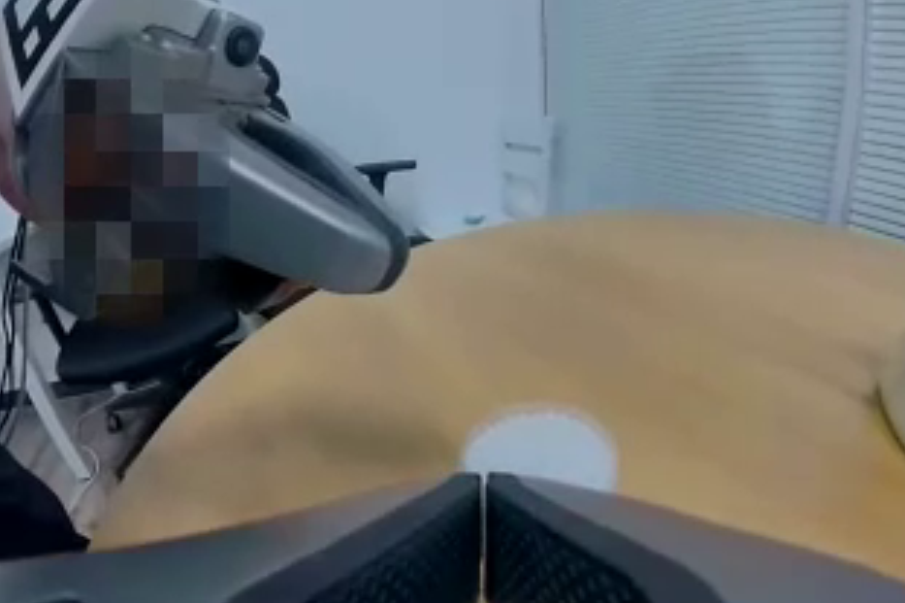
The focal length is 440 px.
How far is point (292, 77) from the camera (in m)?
1.48
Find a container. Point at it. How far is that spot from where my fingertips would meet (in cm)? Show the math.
Where the fingertips would meet: at (464, 466), depth ≈ 10.7 cm
Container: at (545, 452), depth ≈ 15.1 cm
Forward = object depth - fingertip depth = 15.1 - 10.7 = 4.4 cm
Right of the fingertips ≈ 2.7 cm
Down from the fingertips ≈ 1.7 cm
Straight-line distance = √(forward² + right² + down²) = √(4.4² + 2.7² + 1.7²) = 5.4 cm
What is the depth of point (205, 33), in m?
0.15
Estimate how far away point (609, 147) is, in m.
1.37
